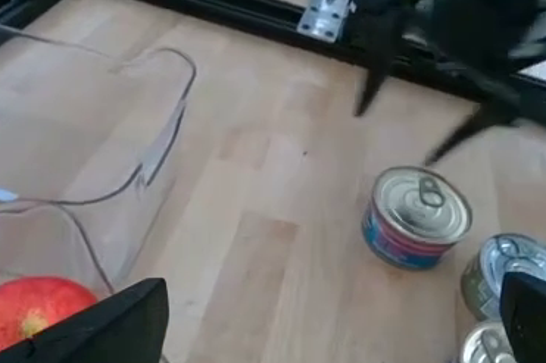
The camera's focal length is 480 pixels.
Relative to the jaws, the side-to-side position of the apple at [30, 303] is 5.3 inches to the left.
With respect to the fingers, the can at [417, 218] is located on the right.
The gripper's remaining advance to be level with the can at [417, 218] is 10.1 inches.
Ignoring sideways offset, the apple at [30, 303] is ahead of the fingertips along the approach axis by 4.0 inches.
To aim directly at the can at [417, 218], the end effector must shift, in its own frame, down.
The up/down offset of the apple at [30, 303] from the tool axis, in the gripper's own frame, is 2.6 inches down.
